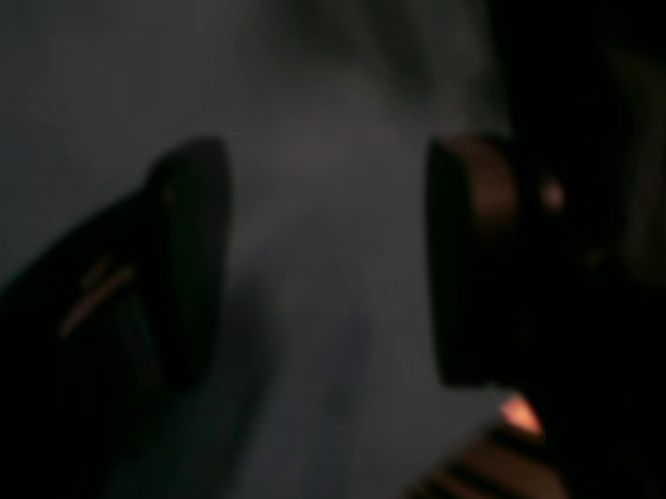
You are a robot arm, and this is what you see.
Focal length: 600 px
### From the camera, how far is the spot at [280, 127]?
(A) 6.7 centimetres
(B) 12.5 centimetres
B

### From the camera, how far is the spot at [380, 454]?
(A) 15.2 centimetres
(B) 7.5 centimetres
A

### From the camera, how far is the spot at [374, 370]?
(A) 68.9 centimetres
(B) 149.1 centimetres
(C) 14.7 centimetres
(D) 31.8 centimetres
C

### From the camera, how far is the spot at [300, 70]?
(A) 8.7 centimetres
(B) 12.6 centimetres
B

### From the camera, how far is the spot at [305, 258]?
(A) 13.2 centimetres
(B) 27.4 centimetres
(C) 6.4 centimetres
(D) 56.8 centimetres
A

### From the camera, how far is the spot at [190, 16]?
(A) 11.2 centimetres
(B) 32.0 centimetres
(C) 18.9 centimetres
A

